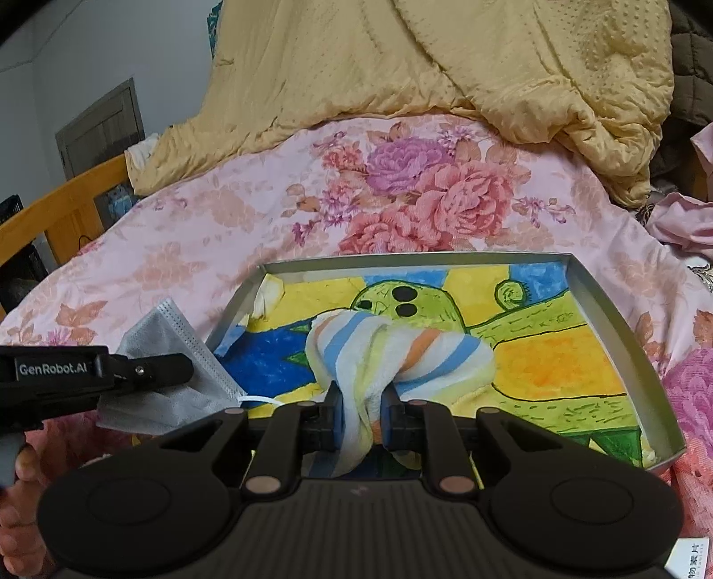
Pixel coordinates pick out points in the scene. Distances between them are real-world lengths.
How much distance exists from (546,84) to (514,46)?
18.5 cm

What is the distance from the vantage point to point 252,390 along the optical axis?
258 mm

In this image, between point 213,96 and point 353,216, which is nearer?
point 353,216

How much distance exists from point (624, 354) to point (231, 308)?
0.363m

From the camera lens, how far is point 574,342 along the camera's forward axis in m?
0.253

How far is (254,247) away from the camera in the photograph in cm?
39.7

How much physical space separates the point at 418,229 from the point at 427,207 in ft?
0.134

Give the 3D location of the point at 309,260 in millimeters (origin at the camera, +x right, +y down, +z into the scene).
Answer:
(-56, -55, 360)

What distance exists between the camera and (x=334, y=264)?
358 mm

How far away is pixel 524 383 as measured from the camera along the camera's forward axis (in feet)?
0.757

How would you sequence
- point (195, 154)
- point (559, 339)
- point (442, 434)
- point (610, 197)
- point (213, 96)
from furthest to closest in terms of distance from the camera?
point (213, 96) → point (195, 154) → point (610, 197) → point (559, 339) → point (442, 434)

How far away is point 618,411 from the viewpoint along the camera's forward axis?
0.187m

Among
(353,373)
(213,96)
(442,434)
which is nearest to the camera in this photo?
(442,434)

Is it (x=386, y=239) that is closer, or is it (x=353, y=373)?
(x=353, y=373)

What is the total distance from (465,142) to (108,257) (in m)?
0.535

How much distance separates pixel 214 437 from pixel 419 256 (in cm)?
30.2

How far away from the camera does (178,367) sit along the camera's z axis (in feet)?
0.533

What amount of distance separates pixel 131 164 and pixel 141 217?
26.3 centimetres

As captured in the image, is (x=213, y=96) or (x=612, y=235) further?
(x=213, y=96)

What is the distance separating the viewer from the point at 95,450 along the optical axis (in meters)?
0.185

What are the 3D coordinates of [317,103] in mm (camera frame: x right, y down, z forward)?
(-82, -390, 535)

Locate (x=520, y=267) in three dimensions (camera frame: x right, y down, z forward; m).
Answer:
(0.173, -0.047, 0.327)

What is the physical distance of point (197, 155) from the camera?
548mm
